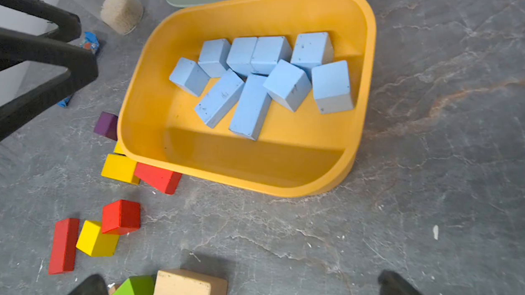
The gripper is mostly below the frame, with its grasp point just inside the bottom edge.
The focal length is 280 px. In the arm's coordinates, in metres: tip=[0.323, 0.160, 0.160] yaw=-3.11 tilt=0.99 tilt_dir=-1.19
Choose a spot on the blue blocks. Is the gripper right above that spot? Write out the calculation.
Blue blocks: at (266, 77)
Spot straight below the gripper: (333, 277)
Error right in the picture ≈ -0.042 m
Error up in the picture ≈ 0.171 m
Picture right, in the arm's axes = (cos(yaw), sin(yaw)) = (cos(-3.11), sin(-3.11)) = (-1.000, -0.032)
Picture up, in the arm's axes = (-sin(yaw), cos(yaw)) = (0.032, -1.000)
Move = error right * picture right + error up * picture up = -0.042 * (-1.000, -0.032) + 0.171 * (0.032, -1.000) = (0.047, -0.170) m
Target = tip + move = (0.323, 0.160) + (0.047, -0.170) = (0.370, -0.010) m
Length of the move = sqrt(0.047^2 + (-0.170)^2) = 0.176 m
Lined up (within 0.02 m)? 0.176 >= 0.02, so no
